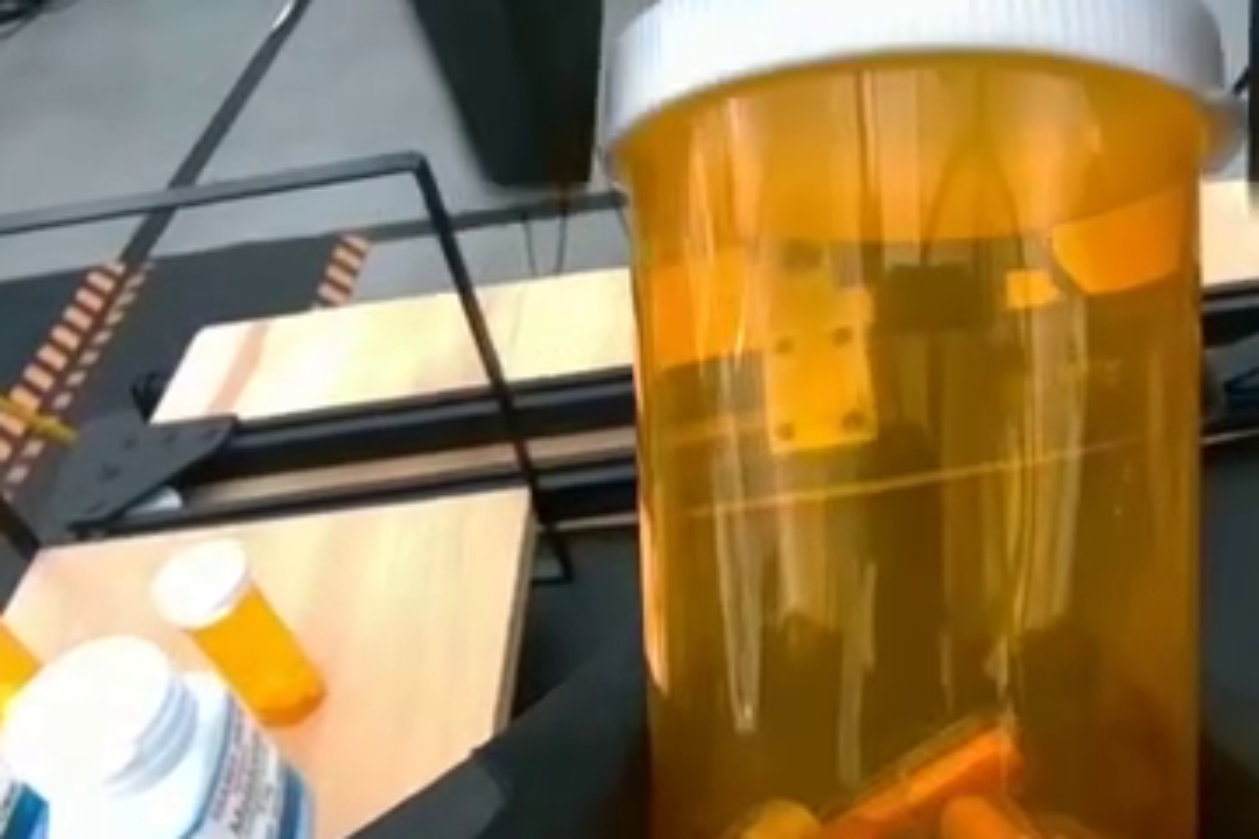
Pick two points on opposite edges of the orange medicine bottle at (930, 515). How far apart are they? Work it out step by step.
Physical span ≈ 3.6 cm
Endpoints: (641, 515), (1197, 515)
Span in pixels = 1197 − 641 = 556 px
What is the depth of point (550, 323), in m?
0.555
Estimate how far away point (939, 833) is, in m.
0.067
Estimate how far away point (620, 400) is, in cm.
49.1
